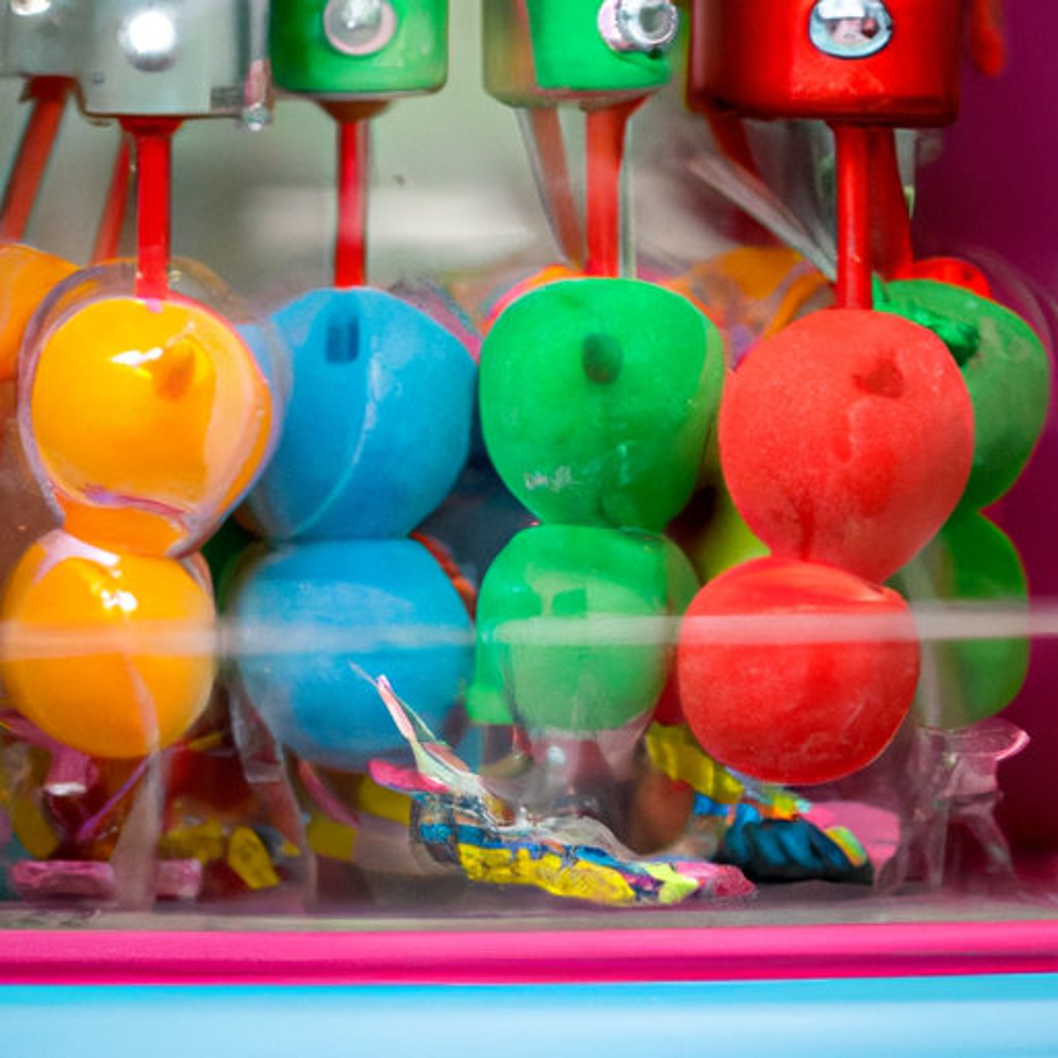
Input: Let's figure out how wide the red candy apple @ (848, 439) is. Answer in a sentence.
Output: The width of the red candy apple @ (848, 439) is 63 mm.
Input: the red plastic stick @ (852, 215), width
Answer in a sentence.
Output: To fit around the red plastic stick @ (852, 215), the fingers should spread 8 mm.
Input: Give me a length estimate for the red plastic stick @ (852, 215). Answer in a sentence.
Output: The longest side of the red plastic stick @ (852, 215) is approximately 49 mm.
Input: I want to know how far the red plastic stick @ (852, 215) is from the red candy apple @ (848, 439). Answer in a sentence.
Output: Measured in 3D, the distance from the red plastic stick @ (852, 215) to the red candy apple @ (848, 439) is 82 mm.
